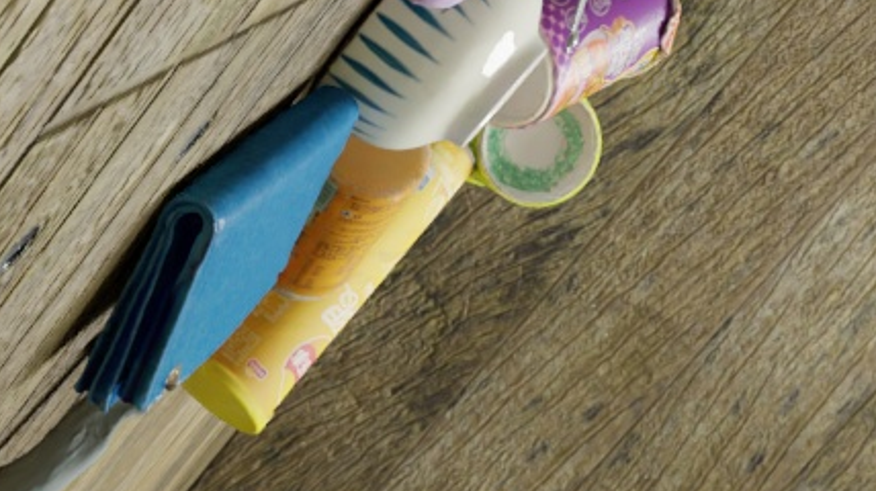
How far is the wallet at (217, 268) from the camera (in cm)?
74.3
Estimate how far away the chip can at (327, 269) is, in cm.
112.0
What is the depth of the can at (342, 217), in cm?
94.5
